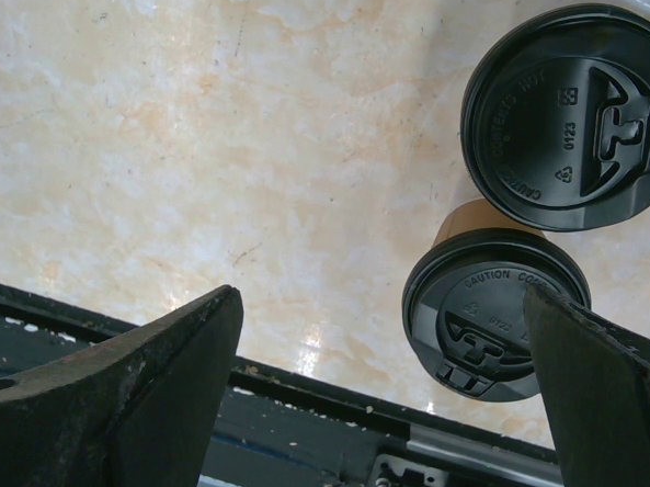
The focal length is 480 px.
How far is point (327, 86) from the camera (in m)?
0.28
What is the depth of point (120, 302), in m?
0.38
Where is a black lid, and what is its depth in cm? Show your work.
Position in the image: (580, 104)
Opposite edges: (579, 6), (579, 229)
Apparent size = 229 - 6 = 223 px
Actual size ~ 8.5 cm
Depth = focal length * actual size / apparent size = 480 * 8.5 / 223 = 18.3 cm
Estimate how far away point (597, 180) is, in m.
0.18
